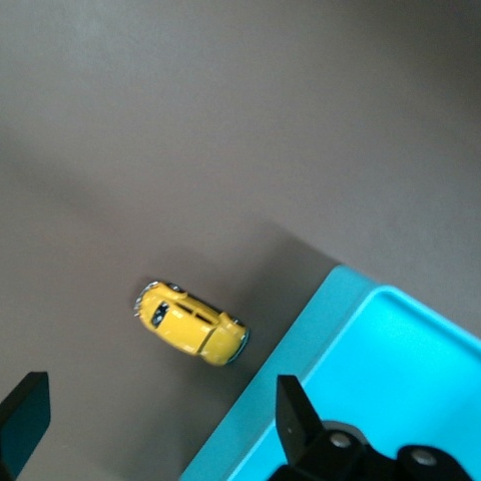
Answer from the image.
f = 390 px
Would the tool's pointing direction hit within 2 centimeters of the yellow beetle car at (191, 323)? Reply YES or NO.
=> NO
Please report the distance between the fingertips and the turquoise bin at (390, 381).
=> 33.1 centimeters in a straight line.
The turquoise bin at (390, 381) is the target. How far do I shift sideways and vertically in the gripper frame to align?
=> Shift 21.9 centimeters right and 11.1 centimeters down.
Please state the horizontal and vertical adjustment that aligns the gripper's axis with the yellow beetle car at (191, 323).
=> Move 1.3 centimeters right and 3.7 centimeters down.
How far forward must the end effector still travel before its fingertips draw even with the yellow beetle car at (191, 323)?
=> 19.0 centimeters forward.
